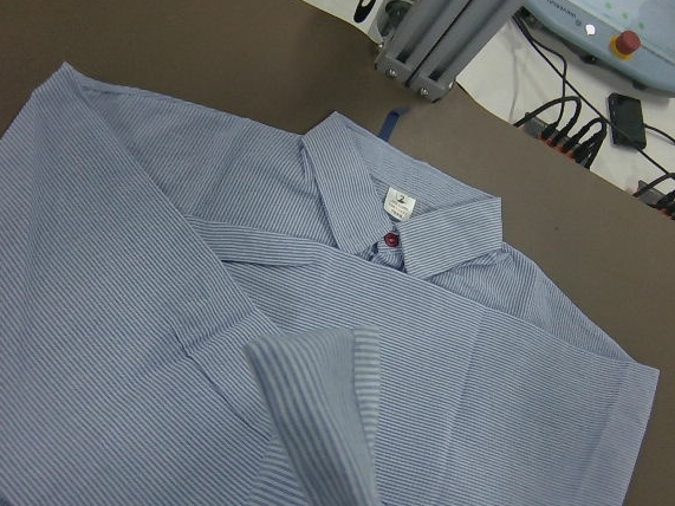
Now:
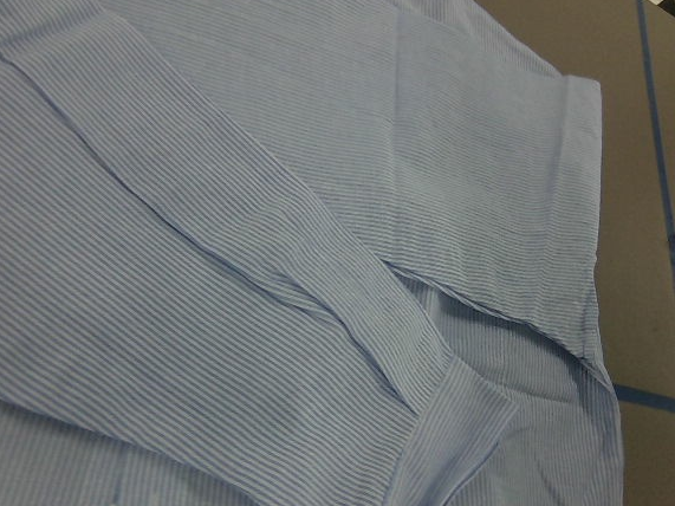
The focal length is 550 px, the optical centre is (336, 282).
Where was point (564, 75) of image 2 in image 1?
[629, 354]
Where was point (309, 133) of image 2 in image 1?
[389, 416]
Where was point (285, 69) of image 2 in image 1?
[382, 363]
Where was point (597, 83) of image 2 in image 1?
[656, 370]
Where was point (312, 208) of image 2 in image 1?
[378, 479]
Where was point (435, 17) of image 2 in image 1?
[517, 308]
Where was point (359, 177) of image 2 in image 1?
[419, 455]
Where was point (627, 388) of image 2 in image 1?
out of view
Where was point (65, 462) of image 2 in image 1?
out of view
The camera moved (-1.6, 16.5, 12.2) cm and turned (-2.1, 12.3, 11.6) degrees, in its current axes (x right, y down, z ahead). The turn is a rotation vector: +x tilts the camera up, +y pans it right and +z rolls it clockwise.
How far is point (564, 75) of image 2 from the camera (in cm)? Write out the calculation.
Match in image 1: (629, 354)
Lens distortion: small
Corrected for the turn = (629, 354) rotated by (2.1, -12.3, -11.6) degrees = (497, 285)
Shift in y = 285 - 75 = 210 px
Pixels from centre = 285 - 282 = 3 px
Depth = (focal length * move down - pixels from centre * move ahead) / shift = (550 * 16.5 - 3 * 12.2) / 210 = (9075 - 36.6) / 210 = 9038.4 / 210 = 43.0 cm
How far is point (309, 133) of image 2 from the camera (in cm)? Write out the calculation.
Match in image 1: (389, 416)
Lens distortion: small
Corrected for the turn = (389, 416) rotated by (2.1, -12.3, -11.6) degrees = (295, 393)
Shift in y = 393 - 133 = 260 px
Pixels from centre = 393 - 282 = 111 px
Depth = (focal length * move down - pixels from centre * move ahead) / shift = (550 * 16.5 - 111 * 12.2) / 260 = (9075 - 1354.2) / 260 = 7720.8 / 260 = 29.7 cm
